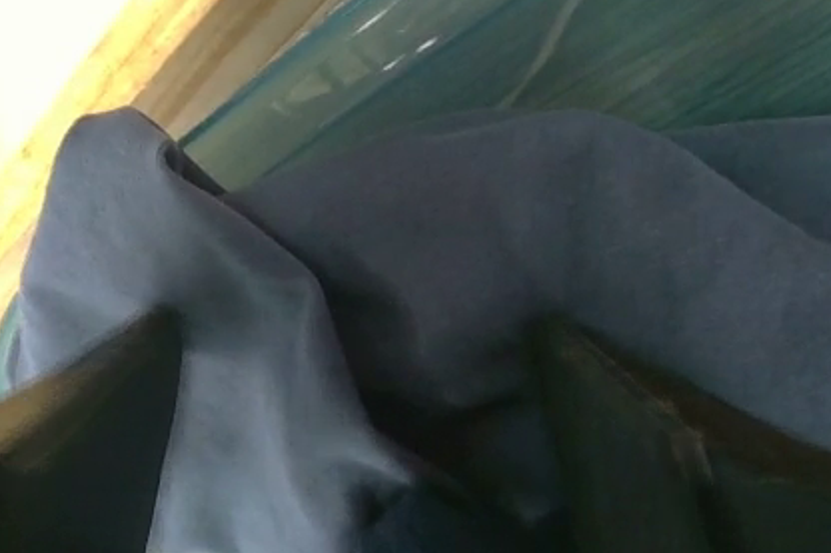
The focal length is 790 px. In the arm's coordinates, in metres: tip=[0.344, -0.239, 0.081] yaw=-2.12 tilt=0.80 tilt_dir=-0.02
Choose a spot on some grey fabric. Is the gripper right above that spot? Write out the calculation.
Grey fabric: at (812, 268)
Going straight down, the gripper lands at: (359, 337)
Offset right in the image: about 0.074 m
Offset up in the image: about 0.019 m
Image right, in the arm's axes = (cos(yaw), sin(yaw)) = (cos(-2.12), sin(-2.12)) = (-0.522, -0.853)
Image up, in the arm's axes = (-sin(yaw), cos(yaw)) = (0.853, -0.522)
Move = offset right * image right + offset up * image up = 0.074 * (-0.522, -0.853) + 0.019 * (0.853, -0.522) = (-0.022, -0.073) m
Goal = tip + move = (0.344, -0.239) + (-0.022, -0.073) = (0.322, -0.312) m
Length of the move = sqrt((-0.022)^2 + (-0.073)^2) = 0.076 m
Lined up (within 0.02 m)? 0.076 >= 0.02, so no
